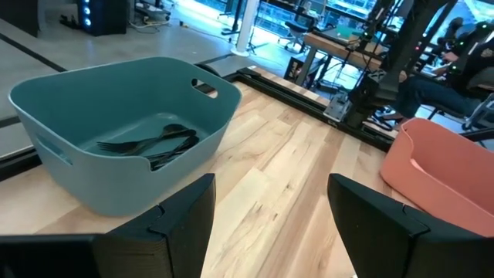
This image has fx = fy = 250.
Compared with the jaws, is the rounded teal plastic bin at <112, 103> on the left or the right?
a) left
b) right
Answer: a
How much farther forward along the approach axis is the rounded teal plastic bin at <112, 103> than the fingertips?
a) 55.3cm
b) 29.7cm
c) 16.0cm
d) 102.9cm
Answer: b
